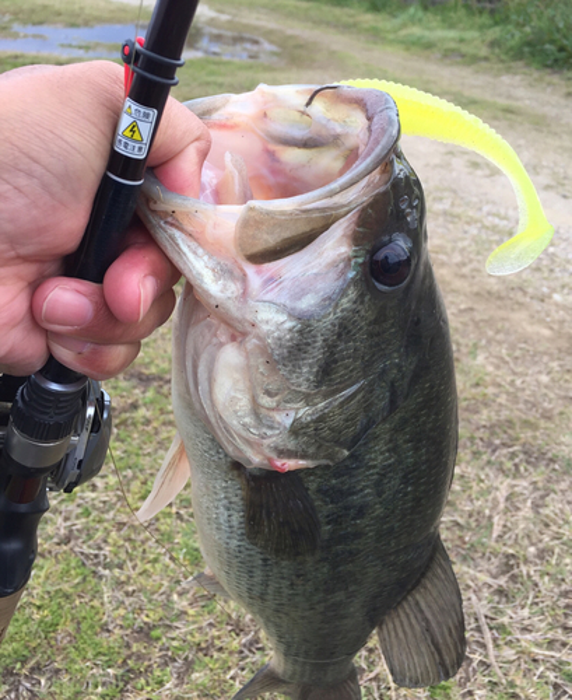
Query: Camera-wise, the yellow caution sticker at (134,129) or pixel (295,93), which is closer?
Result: the yellow caution sticker at (134,129)
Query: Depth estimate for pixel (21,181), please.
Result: 40.9 cm
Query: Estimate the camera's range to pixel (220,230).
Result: 42.0 cm
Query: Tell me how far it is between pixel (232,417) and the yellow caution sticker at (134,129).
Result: 13.9 cm
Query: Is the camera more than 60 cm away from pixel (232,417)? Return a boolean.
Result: false
